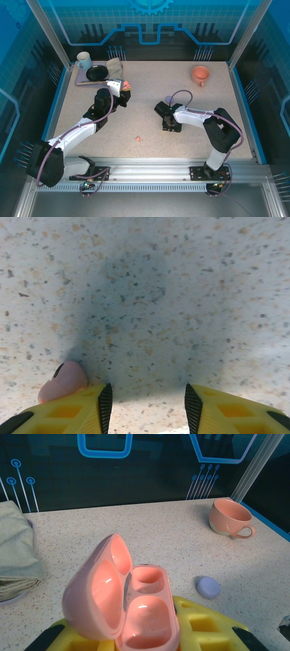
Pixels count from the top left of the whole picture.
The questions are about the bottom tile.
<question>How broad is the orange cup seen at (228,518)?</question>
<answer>about 11.2 centimetres</answer>
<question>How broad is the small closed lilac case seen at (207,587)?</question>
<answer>about 4.7 centimetres</answer>
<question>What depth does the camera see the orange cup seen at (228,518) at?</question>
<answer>about 48.0 centimetres</answer>
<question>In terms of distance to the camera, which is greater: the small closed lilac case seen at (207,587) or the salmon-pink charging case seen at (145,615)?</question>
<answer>the small closed lilac case</answer>
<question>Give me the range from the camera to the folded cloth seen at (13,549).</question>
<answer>about 31.2 centimetres</answer>
